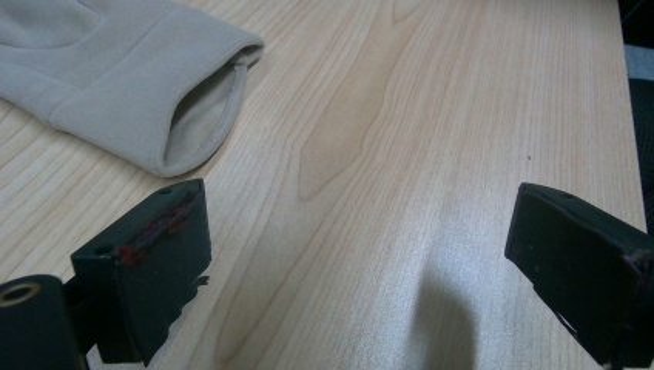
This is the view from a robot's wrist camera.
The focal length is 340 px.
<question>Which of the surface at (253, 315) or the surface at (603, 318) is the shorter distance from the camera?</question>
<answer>surface at (603, 318)</answer>
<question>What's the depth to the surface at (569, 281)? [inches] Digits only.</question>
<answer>2.8</answer>
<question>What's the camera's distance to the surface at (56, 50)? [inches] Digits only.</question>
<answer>6.4</answer>
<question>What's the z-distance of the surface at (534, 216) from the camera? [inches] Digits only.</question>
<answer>3.3</answer>
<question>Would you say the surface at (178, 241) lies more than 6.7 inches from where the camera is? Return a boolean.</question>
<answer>False</answer>
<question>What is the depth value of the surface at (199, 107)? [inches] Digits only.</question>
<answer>5.8</answer>
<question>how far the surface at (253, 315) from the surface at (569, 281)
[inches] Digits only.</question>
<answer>3.3</answer>
